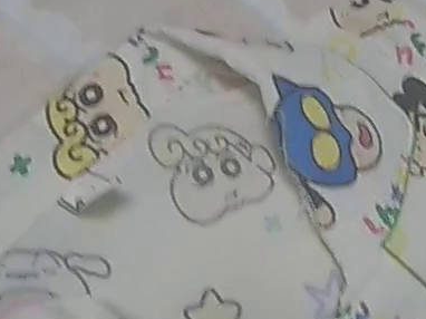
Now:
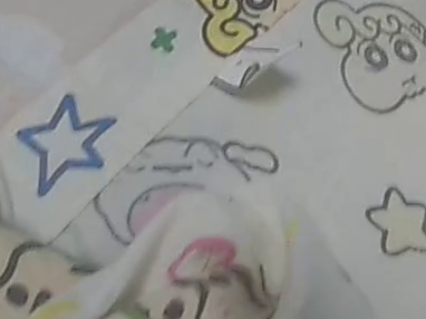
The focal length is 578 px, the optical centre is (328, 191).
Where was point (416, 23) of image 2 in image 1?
[243, 142]
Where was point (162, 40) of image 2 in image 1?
[19, 165]
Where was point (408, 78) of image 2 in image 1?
[231, 192]
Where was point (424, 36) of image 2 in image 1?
[249, 152]
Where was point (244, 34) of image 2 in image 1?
[88, 158]
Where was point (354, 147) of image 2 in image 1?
[176, 255]
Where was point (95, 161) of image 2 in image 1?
out of view
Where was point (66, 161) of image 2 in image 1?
out of view
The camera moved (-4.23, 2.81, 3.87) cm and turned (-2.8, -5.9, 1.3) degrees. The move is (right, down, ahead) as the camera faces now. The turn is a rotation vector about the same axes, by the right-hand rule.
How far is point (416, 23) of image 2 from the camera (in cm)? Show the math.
In image 1: (243, 142)
Lens distortion: small
With the camera's turn undone = (243, 142) rotated by (2.8, 5.9, -1.3) degrees = (301, 115)
Shift in x = 301 - 416 = -115 px
Pixels from centre = 301 - 328 = -27 px
Depth = (focal length · move right - pixels from centre · move ahead) / shift = (578 · (-4.23) - (-27) · 3.87) / (-115) = (-2444.94 - (-104.49)) / (-115) = -2340.45 / (-115) = 20.4 cm
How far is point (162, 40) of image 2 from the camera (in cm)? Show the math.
In image 1: (19, 165)
Lens distortion: too large to triangulate
Depth by eye ≈ 16.5 cm
